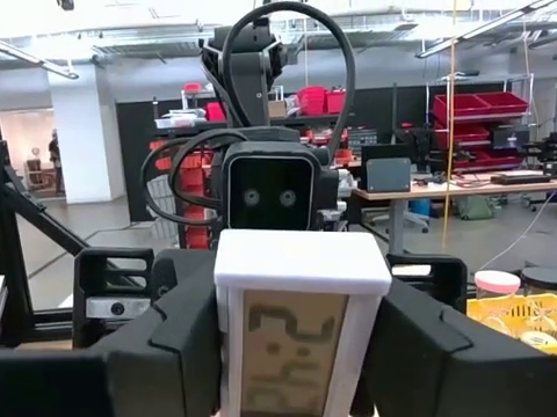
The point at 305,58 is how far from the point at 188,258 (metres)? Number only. 4.78
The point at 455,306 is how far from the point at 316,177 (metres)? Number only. 0.09
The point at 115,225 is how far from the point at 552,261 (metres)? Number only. 4.03
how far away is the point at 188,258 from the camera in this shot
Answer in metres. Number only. 0.16
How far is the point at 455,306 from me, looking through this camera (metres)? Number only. 0.18
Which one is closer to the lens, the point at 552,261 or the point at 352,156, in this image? point at 352,156
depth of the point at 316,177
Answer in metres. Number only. 0.19
